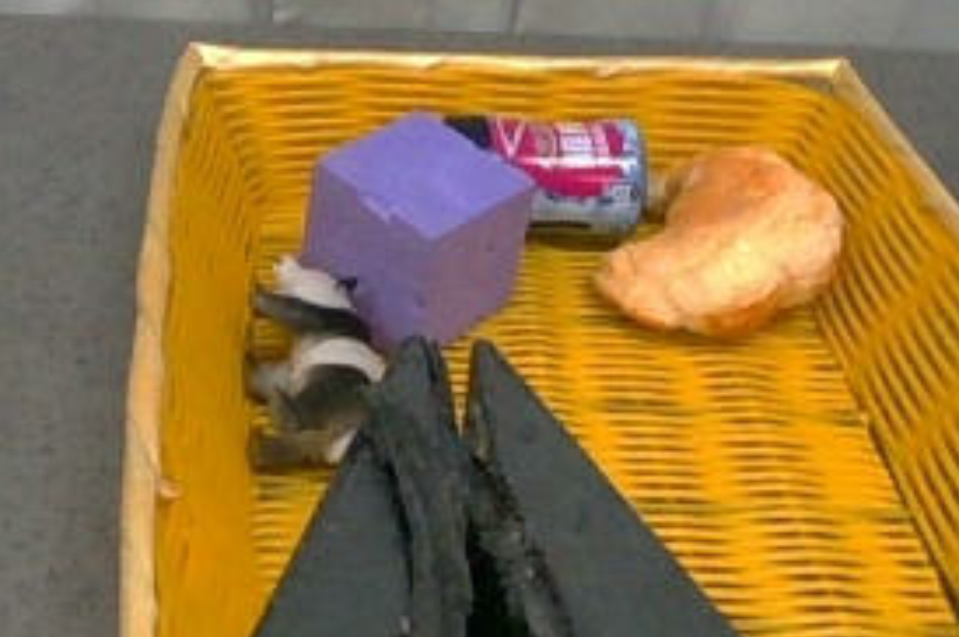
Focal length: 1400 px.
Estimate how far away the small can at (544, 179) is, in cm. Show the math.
True span: about 4.1 cm
Edge pixels: (543, 227), (547, 122)
Span in the image = sqrt((547 - 543)^2 + (227 - 122)^2) = 105 px
Distance = focal length * true span / span in the image = 1400 * 4.1 / 105 = 54.7 cm
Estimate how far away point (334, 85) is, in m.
0.572
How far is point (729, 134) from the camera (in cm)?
58.4
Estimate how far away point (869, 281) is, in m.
0.514
